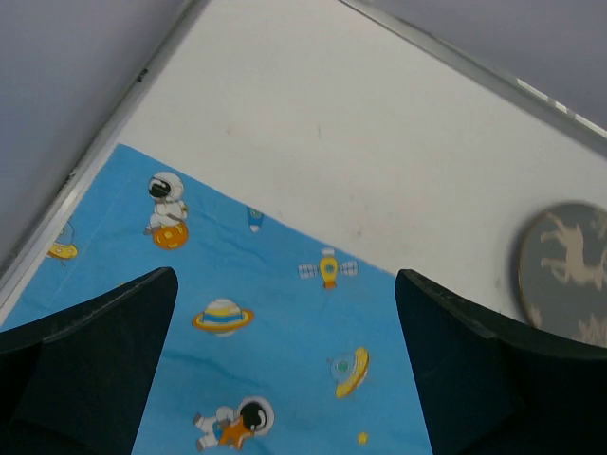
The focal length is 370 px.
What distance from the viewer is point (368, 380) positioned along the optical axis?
39.6 centimetres

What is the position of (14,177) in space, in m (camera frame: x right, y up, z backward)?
(-0.268, 0.053, -0.344)

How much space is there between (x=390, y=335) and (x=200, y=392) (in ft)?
0.684

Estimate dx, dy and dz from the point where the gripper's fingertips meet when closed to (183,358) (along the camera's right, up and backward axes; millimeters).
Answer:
(-107, -104, -208)

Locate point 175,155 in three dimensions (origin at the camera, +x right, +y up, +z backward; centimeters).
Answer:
(-13.5, 8.5, -40.4)

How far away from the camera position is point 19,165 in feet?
1.122

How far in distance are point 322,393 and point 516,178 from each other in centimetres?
38.0

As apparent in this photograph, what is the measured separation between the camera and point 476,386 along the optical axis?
8.2 cm

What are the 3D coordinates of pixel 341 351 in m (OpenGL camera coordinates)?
(0.045, -0.126, -0.396)

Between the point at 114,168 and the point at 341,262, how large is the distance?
264 mm

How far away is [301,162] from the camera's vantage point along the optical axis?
0.435m

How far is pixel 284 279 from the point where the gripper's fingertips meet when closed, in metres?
0.252

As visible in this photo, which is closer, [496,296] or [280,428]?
[280,428]

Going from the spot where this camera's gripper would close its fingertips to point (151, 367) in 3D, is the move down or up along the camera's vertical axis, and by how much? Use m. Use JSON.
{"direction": "down", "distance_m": 0.029}

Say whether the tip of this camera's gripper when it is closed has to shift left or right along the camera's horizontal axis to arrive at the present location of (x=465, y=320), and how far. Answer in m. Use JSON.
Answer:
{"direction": "right", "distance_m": 0.046}

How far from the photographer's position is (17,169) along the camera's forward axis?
342 millimetres

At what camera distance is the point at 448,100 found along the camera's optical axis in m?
0.502

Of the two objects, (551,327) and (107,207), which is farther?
(551,327)

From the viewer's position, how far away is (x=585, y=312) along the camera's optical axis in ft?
1.535

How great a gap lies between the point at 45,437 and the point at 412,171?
1.484 feet

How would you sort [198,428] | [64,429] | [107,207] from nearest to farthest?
[64,429]
[198,428]
[107,207]

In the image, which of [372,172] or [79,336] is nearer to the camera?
[79,336]

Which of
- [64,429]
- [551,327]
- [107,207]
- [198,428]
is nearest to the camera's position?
[64,429]

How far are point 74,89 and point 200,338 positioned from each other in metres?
0.276

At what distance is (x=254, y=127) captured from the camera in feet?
1.416

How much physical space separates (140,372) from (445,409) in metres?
0.091

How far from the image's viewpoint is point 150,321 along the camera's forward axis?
124mm
